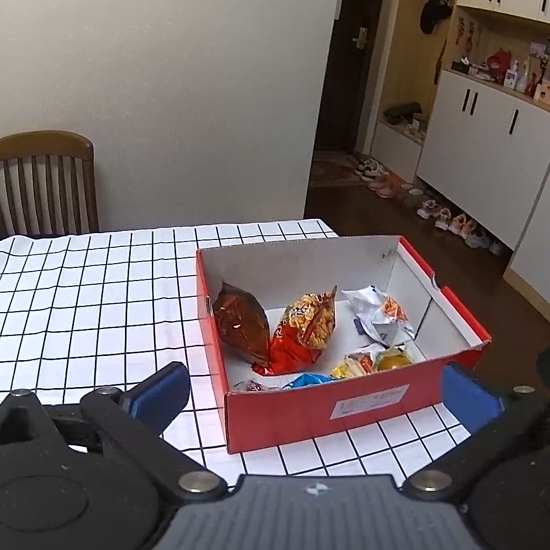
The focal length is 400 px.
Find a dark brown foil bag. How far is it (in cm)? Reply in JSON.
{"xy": [241, 325], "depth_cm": 41.9}
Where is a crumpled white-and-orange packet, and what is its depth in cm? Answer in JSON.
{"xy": [381, 315], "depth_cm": 44.1}
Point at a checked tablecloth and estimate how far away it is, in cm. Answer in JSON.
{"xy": [30, 299], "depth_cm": 45.5}
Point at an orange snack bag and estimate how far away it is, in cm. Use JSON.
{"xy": [307, 331], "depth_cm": 39.8}
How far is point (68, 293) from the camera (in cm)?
48.3
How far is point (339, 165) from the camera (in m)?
3.01
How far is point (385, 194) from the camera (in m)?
2.69
